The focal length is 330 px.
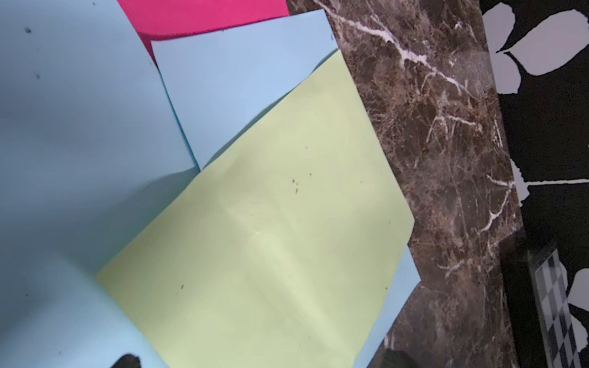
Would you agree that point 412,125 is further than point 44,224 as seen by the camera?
Yes

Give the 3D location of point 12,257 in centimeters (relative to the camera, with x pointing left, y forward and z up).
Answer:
(9.3, 10.0, -2.3)

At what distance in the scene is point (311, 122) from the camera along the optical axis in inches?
8.40

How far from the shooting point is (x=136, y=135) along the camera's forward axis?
0.437 feet

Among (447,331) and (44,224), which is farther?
(447,331)

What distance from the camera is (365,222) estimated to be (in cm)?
24.3

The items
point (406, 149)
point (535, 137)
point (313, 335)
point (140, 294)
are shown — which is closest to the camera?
point (140, 294)

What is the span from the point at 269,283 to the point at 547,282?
1.424 ft

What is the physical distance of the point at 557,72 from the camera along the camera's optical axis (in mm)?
555

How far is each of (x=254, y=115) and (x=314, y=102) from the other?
0.174 feet

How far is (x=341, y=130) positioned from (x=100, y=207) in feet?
0.53

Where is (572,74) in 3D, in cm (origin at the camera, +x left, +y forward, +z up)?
(-41.1, 54.3, 15.4)

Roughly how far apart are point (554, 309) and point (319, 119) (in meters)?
0.43

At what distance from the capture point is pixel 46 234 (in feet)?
0.35

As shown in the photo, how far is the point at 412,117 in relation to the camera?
0.32 metres

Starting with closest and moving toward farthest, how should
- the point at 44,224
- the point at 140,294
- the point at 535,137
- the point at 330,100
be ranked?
the point at 44,224, the point at 140,294, the point at 330,100, the point at 535,137

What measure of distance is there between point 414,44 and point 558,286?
38.0cm

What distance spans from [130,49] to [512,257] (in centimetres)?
47.9

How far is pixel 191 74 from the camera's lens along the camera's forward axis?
15.5 cm

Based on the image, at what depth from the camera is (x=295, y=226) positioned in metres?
0.19

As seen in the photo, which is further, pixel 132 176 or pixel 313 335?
pixel 313 335

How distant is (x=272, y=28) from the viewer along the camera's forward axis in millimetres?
200

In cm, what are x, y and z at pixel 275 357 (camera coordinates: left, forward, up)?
(1.1, 17.2, -8.3)
